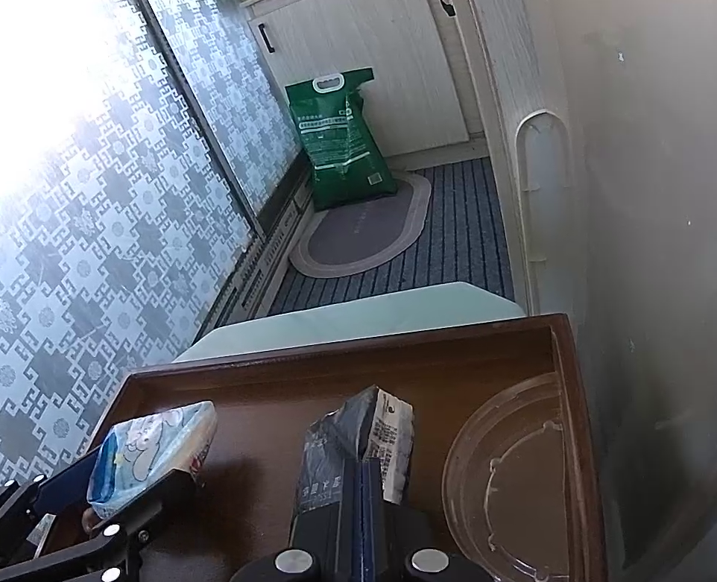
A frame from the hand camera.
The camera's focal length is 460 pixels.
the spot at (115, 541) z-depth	0.130m
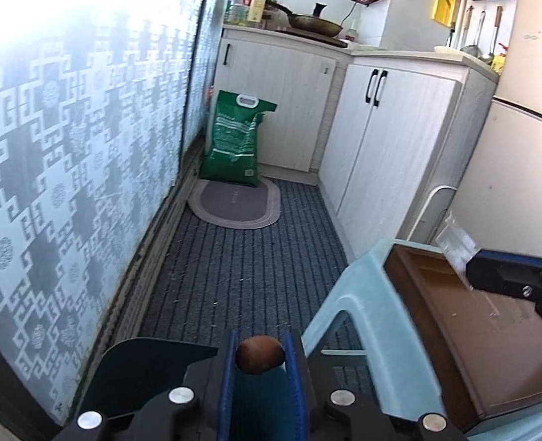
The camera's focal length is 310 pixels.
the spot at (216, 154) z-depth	1.344m
